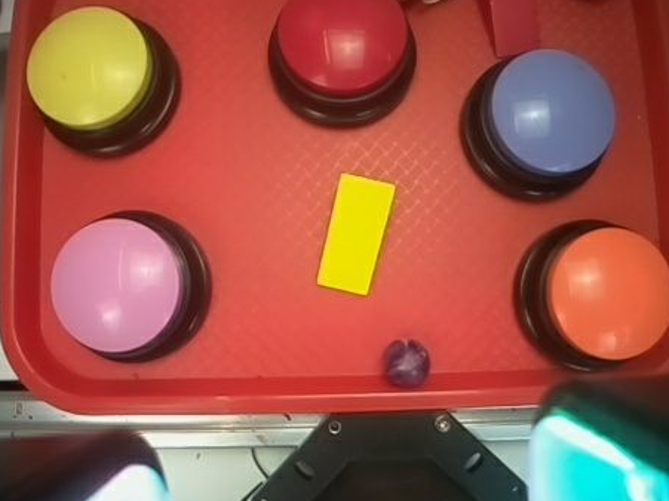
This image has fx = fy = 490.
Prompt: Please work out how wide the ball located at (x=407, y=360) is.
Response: 0.025m

